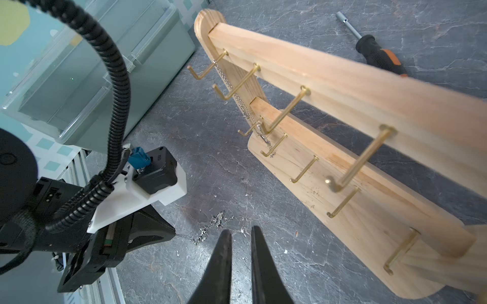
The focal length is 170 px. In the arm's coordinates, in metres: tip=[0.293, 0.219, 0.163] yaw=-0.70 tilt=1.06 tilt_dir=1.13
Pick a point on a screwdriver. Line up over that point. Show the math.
Screwdriver: at (381, 58)
Going straight down, the gripper lands at: (290, 251)
Gap right in the picture ≈ 0.163 m
Gap up in the picture ≈ 0.215 m
Picture right, in the arm's axes = (cos(yaw), sin(yaw)) = (cos(-0.70), sin(-0.70)) = (0.765, -0.644)
Picture up, in the arm's axes = (-sin(yaw), cos(yaw)) = (0.644, 0.765)
Move = gap right · picture right + gap up · picture up = 0.163 · (0.765, -0.644) + 0.215 · (0.644, 0.765) = (0.263, 0.060) m
Target = tip + move = (0.293, 0.219) + (0.263, 0.060) = (0.556, 0.279) m
Distance to move = √(0.263² + 0.060²) = 0.270 m
Lined up before moving (within 0.02 m)? 0.270 ≥ 0.02, so no
